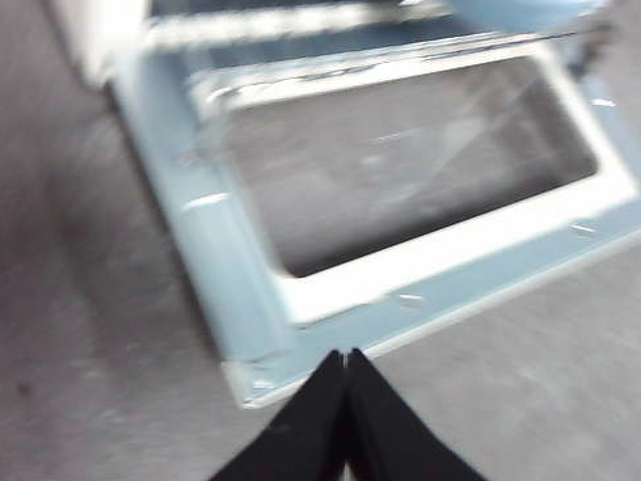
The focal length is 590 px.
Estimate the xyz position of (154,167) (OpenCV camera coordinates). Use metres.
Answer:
(-0.071, -0.032, 0.258)

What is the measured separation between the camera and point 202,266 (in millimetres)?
246

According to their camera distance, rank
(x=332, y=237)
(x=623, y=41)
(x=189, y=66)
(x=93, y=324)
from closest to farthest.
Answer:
(x=93, y=324), (x=189, y=66), (x=332, y=237), (x=623, y=41)

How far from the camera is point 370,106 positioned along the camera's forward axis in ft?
1.193

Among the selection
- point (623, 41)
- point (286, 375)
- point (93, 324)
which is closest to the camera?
point (286, 375)

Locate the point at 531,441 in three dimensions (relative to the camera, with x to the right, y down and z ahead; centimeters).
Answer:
(11.0, 10.5, 31.1)

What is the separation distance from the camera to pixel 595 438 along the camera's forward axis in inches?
12.80

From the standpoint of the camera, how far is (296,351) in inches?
9.61

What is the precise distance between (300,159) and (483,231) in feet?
0.350

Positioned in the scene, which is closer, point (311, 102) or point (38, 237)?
point (38, 237)

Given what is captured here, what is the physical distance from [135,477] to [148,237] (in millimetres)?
104

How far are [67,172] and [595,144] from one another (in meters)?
0.301

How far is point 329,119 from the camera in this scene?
13.74 inches

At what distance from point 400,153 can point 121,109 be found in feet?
0.519

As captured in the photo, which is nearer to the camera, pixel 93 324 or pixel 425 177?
pixel 93 324

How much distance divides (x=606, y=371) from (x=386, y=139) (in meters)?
0.188

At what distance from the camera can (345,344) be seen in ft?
0.829

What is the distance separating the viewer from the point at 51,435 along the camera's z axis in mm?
241

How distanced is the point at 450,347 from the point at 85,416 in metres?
0.178

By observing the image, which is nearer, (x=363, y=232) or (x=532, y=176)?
(x=363, y=232)

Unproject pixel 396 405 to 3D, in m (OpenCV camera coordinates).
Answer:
(0.012, 0.026, 0.094)

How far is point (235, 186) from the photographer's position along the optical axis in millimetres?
266

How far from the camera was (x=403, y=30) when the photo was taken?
13.26 inches
